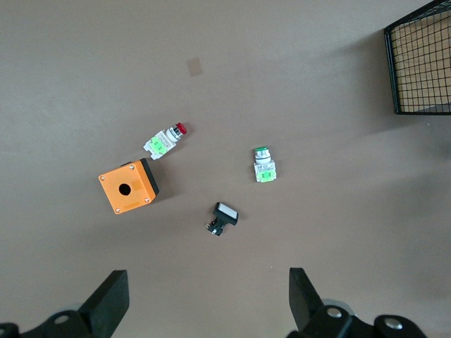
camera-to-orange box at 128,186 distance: 49cm
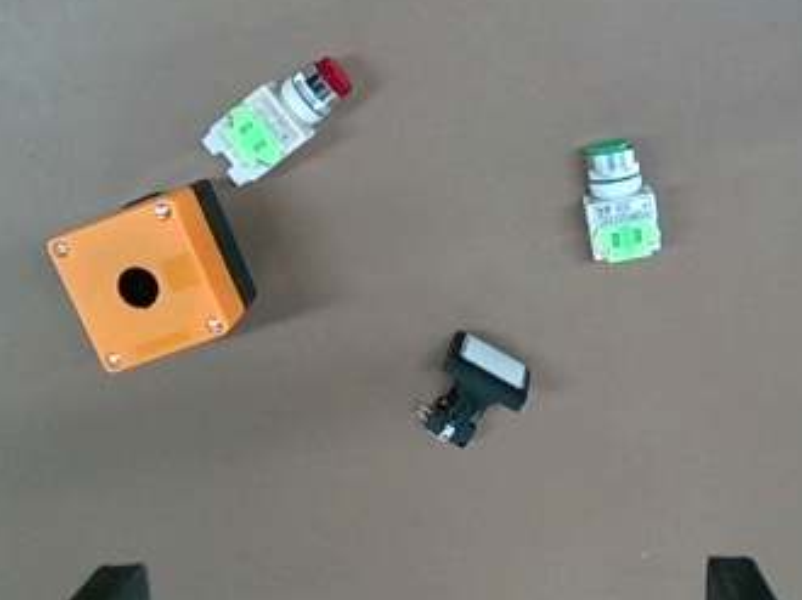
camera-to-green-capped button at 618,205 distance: 51cm
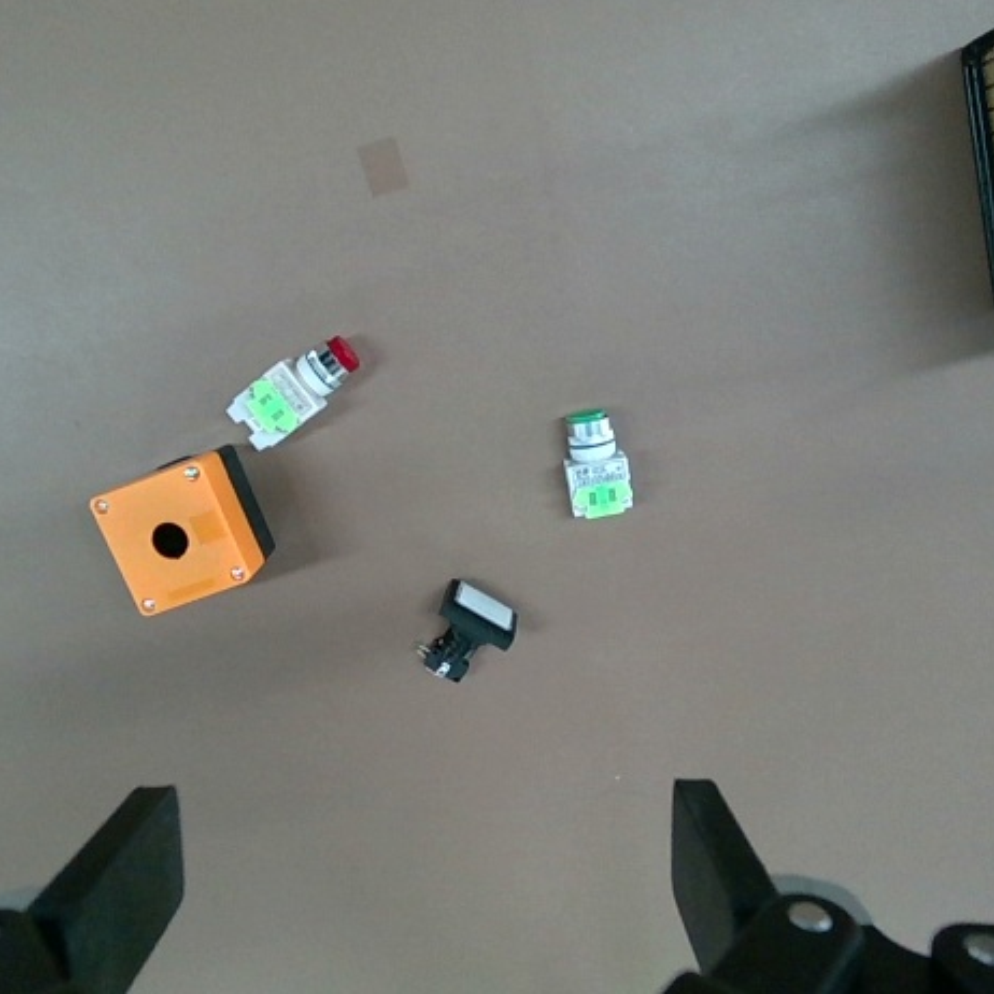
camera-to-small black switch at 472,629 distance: 53cm
